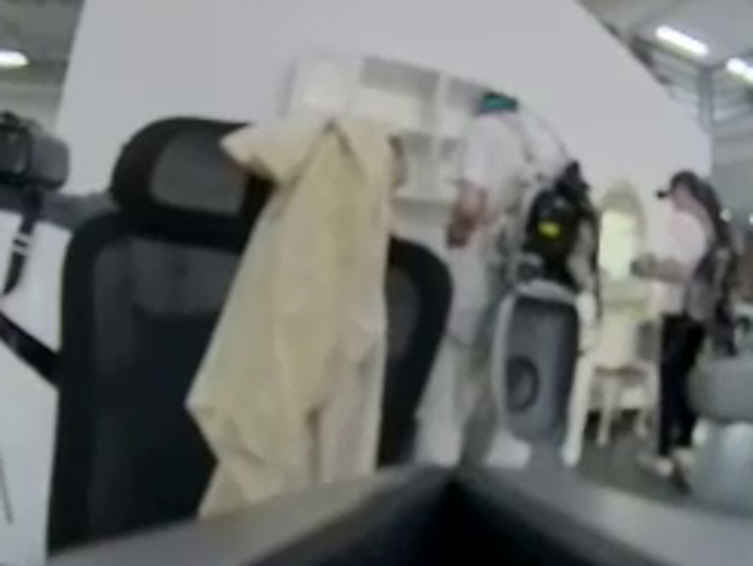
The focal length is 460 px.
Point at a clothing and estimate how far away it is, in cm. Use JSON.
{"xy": [305, 324], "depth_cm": 42.0}
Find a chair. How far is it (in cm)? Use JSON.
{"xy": [121, 358], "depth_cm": 52.5}
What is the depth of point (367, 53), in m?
2.13
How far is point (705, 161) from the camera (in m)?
3.15
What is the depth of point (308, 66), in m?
2.05
